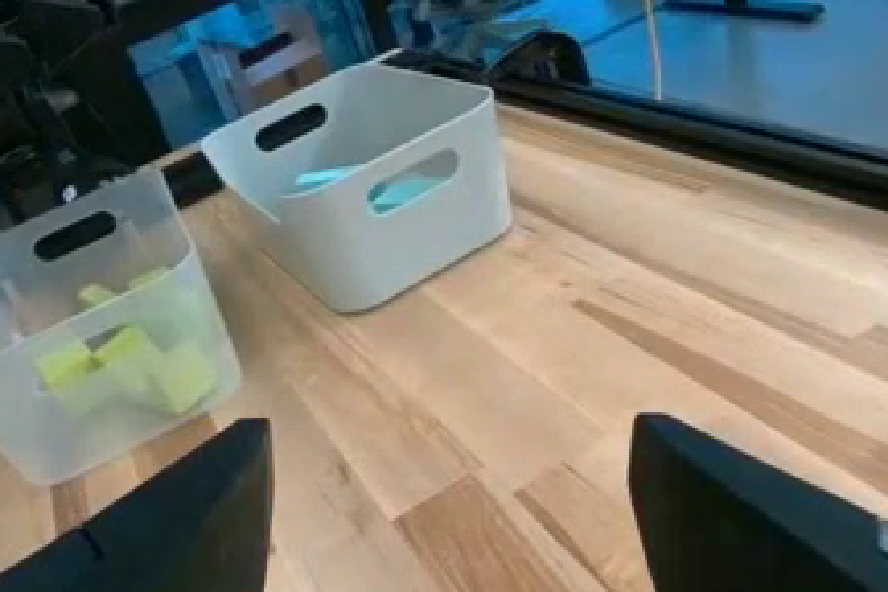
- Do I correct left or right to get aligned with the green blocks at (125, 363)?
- For the green blocks at (125, 363), it's left.
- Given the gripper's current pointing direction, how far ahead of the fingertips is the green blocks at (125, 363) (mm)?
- About 289 mm, forward only.
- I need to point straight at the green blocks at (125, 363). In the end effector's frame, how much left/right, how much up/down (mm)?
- Shift 138 mm to the left and 121 mm down.
